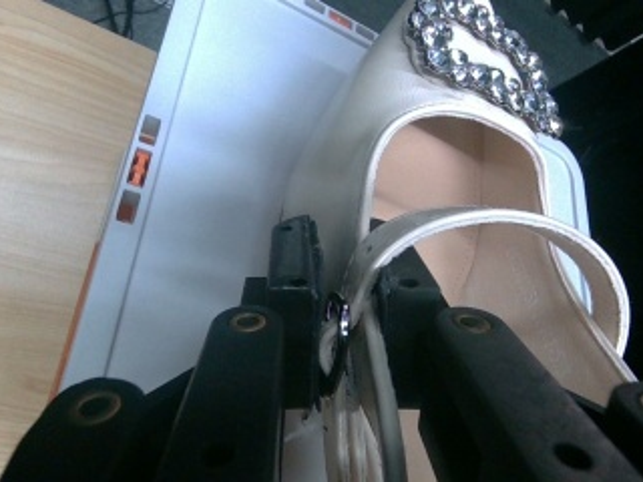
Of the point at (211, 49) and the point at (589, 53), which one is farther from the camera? the point at (589, 53)
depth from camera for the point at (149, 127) 13.7 centimetres
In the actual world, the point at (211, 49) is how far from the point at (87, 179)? 17.2 centimetres
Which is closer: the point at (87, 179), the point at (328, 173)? the point at (328, 173)
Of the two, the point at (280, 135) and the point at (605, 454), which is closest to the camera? the point at (605, 454)
